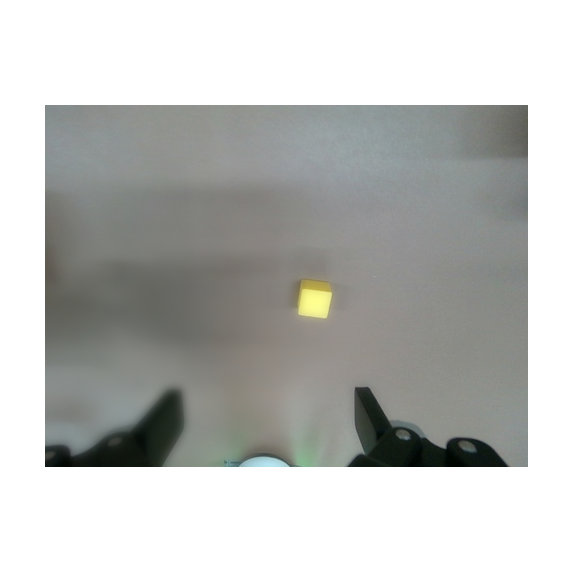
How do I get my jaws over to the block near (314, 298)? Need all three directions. Right: 5.8 cm, up: 0.3 cm and forward: 32.5 cm.
